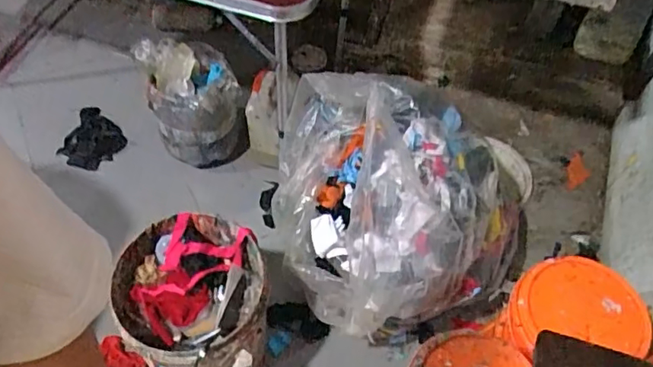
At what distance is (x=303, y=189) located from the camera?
1.374 meters

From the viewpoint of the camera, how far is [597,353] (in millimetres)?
334

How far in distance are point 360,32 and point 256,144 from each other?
1.971 feet

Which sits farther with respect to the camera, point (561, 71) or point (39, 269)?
point (561, 71)

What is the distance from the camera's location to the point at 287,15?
3.609 feet

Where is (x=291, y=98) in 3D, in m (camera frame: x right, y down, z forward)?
(-0.091, -0.224, 1.454)

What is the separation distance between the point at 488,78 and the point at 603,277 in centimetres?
112.1

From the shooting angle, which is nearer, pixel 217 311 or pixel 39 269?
pixel 39 269

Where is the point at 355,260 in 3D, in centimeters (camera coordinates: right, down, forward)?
(6.8, 18.0, 128.2)

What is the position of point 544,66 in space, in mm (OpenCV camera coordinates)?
(766, -411, 1934)

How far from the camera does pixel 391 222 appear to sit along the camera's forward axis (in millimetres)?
1154

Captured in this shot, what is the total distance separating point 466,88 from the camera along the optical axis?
6.502 feet

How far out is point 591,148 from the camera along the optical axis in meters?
1.863

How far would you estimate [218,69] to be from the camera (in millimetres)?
1589

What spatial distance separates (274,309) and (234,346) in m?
0.367

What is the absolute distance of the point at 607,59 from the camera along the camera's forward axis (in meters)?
1.880

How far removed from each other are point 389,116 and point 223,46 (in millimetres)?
879

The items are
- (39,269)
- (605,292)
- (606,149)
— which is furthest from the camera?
(606,149)

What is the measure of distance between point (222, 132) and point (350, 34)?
653 millimetres

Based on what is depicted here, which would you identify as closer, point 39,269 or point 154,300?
point 39,269

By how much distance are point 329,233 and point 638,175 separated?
0.894 metres

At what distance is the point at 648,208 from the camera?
134.7 centimetres

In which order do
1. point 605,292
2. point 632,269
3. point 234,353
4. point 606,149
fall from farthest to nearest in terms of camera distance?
point 606,149 > point 632,269 > point 234,353 > point 605,292
